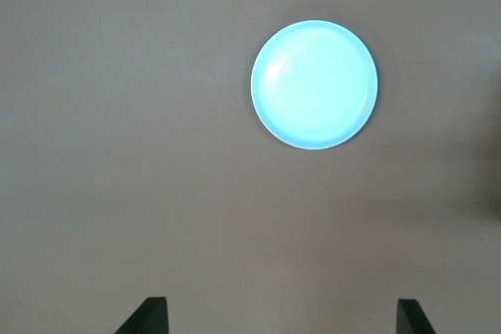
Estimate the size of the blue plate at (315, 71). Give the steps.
Actual span ≈ 18.5 cm
Opposite edges: (314, 20), (314, 148)
Span in the image = 148 - 20 = 128 px
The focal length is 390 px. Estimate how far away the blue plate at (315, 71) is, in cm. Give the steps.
Distance from the camera = focal length · actual span / span in the image = 390 · 18.5 / 128 = 56.4 cm
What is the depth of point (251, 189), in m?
0.62
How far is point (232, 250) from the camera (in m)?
0.64
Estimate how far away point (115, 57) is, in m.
0.59
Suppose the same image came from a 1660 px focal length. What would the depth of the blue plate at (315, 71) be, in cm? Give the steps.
Distance from the camera = focal length · actual span / span in the image = 1660 · 18.5 / 128 = 239.9 cm
